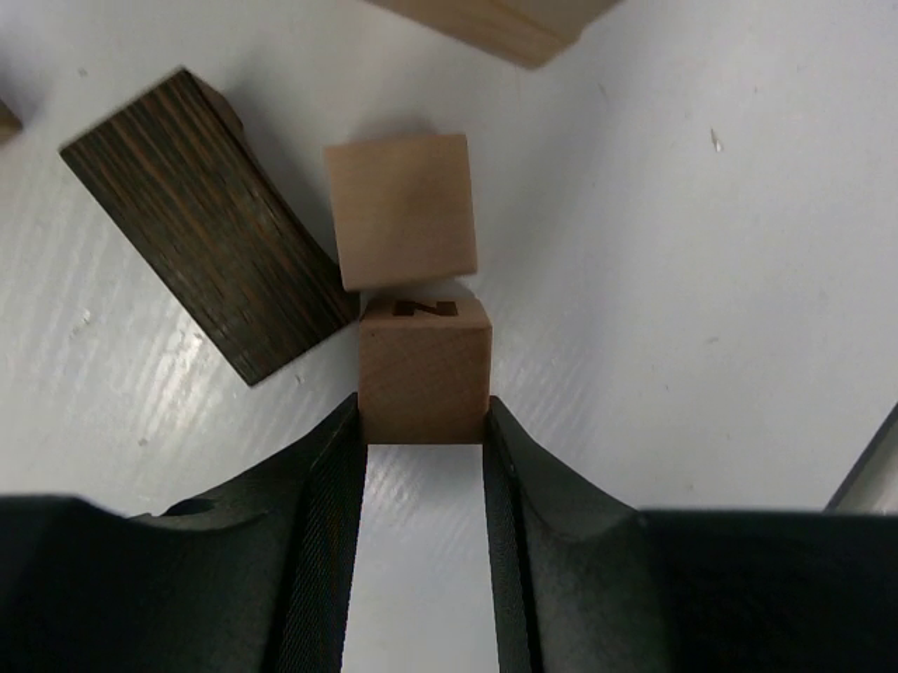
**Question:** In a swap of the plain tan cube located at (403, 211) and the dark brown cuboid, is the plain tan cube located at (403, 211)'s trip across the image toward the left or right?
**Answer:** Left

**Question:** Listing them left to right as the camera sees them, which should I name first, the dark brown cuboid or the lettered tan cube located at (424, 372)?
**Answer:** The dark brown cuboid

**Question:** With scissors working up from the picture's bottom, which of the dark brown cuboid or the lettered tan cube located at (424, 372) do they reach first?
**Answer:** The lettered tan cube

